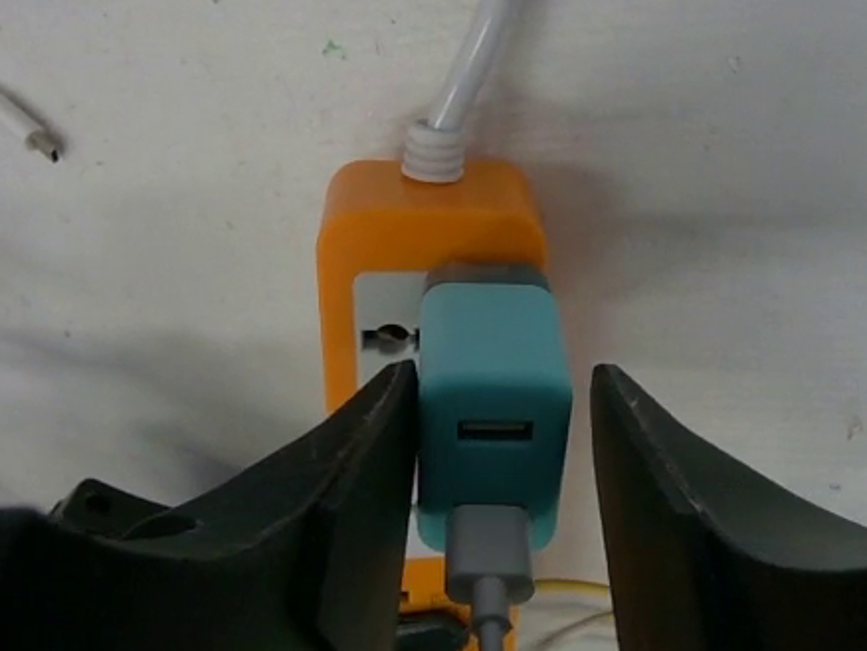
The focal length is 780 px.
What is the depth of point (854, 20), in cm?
15.1
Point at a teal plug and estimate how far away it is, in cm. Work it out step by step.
Pixel: (493, 390)
Endpoints: (421, 407), (569, 409)
Apparent size = √((569 − 421)² + (409 − 407)²) = 148 px
Real size ≈ 2.4 cm
Distance from the camera = focal length × real size ÷ apparent size = 780 × 2.4 ÷ 148 = 12.6 cm
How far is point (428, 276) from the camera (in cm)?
16.0
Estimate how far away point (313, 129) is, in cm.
20.0
